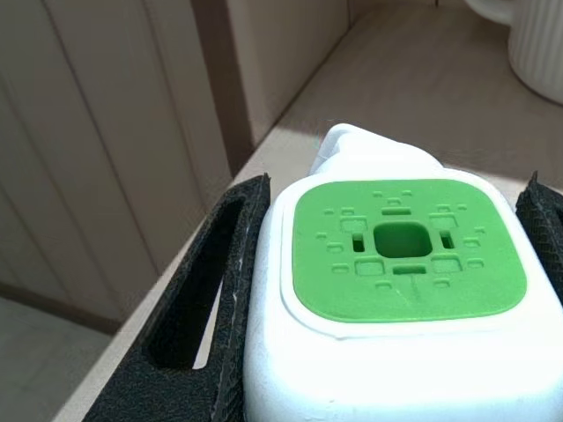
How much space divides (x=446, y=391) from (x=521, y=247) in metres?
0.025

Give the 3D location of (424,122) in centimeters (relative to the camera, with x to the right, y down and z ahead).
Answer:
(6.6, -4.1, 25.9)

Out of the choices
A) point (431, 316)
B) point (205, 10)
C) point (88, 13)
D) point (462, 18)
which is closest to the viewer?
point (431, 316)

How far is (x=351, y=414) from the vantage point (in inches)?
2.52

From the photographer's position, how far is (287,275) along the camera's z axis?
7.6cm

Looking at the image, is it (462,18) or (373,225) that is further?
(462,18)

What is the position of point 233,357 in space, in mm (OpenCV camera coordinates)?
(-6, 19, 76)

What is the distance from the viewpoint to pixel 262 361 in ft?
0.229

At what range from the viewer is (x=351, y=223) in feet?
0.270

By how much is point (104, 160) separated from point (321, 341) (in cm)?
58.3

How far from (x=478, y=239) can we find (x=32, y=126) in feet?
2.043

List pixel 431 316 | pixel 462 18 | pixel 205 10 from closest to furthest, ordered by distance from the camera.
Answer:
pixel 431 316, pixel 205 10, pixel 462 18

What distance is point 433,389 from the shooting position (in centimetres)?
6.4

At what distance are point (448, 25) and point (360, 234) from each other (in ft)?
0.881

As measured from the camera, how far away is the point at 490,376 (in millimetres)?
64

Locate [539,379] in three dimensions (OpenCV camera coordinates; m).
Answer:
(0.031, 0.020, 0.064)

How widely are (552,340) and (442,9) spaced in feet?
0.967

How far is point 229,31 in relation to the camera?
0.218 meters

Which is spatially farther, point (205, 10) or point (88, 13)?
point (88, 13)

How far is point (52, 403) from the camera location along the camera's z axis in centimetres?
97.5

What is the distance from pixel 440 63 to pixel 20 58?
16.53 inches

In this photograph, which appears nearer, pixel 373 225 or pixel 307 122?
pixel 373 225

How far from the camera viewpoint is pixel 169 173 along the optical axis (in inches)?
22.92
